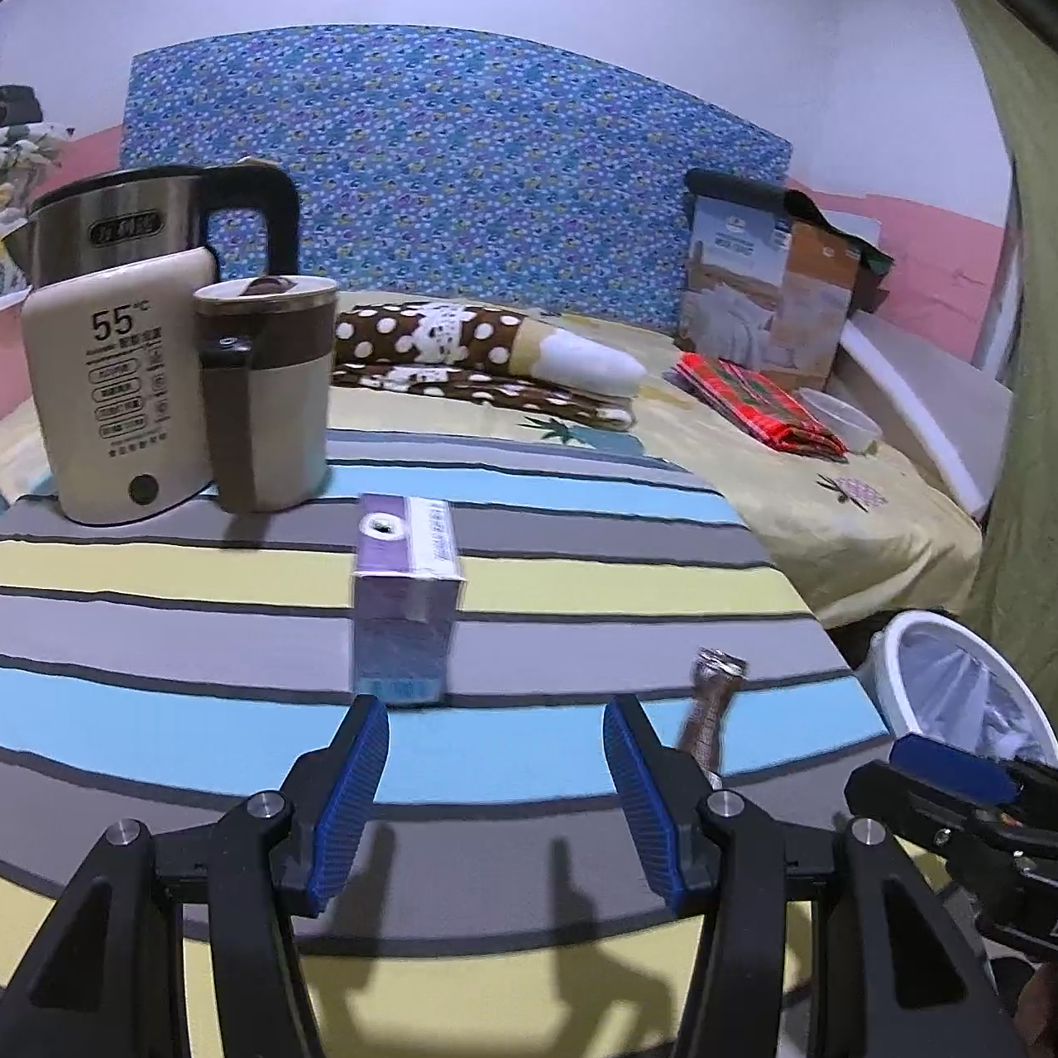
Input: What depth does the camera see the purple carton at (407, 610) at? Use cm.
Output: Its depth is about 16.9 centimetres.
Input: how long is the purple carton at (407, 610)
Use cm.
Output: About 8.3 centimetres, I think.
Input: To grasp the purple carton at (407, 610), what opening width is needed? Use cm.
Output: 3.6 centimetres or so.
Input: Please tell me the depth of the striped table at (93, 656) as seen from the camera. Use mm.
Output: It's about 181 millimetres away.
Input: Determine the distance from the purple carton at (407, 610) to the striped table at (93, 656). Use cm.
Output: It comes to 16.3 centimetres.
